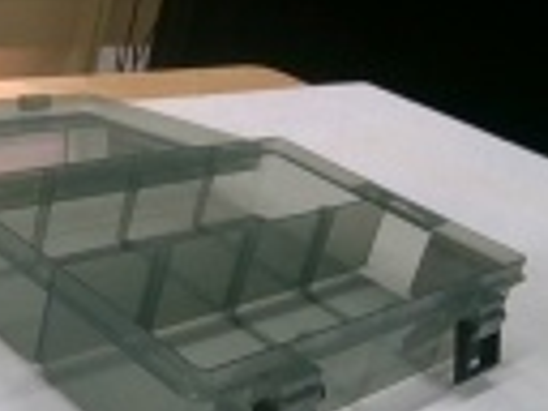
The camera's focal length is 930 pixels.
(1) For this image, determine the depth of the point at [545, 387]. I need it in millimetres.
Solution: roughly 404 mm
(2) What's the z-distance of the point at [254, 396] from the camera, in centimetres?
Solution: roughly 28.0 cm
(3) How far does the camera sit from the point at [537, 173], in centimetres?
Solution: roughly 67.2 cm
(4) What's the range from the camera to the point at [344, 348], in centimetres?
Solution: roughly 32.1 cm
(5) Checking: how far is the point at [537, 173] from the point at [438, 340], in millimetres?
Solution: roughly 321 mm
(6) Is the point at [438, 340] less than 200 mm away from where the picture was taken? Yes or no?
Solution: no
